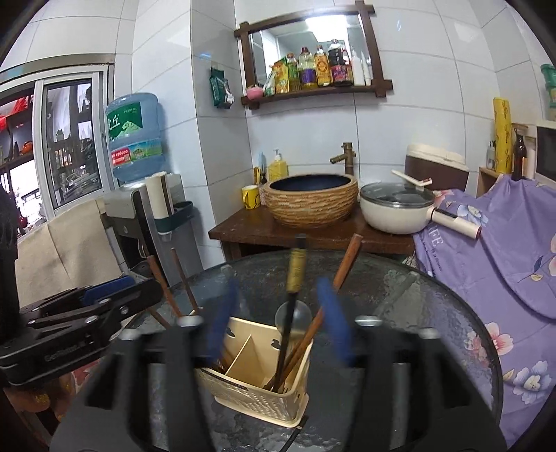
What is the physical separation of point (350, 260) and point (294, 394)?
123 mm

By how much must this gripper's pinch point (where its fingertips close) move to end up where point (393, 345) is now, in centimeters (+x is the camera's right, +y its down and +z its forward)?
(4.4, 1.0, -6.5)

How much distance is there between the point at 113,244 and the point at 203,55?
1.025 metres

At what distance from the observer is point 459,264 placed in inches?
18.34

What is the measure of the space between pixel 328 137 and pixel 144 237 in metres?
0.966

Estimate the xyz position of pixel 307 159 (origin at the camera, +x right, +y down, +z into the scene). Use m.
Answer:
(0.154, -0.340, 1.076)

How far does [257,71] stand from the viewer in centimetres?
96.9

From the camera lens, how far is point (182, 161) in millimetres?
876

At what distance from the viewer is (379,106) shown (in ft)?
2.724

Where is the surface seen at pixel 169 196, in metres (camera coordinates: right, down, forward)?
(-0.421, -0.110, 0.750)

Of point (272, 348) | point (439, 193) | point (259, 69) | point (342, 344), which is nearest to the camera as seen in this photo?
point (342, 344)

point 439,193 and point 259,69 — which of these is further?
point 259,69

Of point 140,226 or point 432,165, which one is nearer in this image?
point 432,165

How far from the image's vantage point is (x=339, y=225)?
770 millimetres

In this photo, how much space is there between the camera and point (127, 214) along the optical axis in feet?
2.346

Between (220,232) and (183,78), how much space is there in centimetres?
70.6

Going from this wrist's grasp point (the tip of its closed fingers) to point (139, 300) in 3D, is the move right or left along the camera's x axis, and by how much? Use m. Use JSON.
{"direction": "left", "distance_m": 0.094}

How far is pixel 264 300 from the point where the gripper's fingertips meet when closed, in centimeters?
36.1

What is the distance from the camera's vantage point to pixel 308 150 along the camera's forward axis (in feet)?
3.460

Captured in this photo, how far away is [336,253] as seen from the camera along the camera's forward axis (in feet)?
2.002

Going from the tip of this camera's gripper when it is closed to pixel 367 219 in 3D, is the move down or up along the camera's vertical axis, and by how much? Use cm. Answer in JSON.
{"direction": "up", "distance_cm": 5.4}

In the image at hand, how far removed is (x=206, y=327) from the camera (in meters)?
0.075

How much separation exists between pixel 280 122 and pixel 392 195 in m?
0.710

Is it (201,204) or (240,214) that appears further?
(240,214)

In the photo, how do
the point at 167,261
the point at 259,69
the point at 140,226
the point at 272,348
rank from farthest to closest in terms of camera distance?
the point at 259,69 → the point at 167,261 → the point at 140,226 → the point at 272,348

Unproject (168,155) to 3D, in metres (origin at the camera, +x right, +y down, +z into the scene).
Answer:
(-0.527, -0.332, 0.893)

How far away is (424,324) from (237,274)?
1.556ft
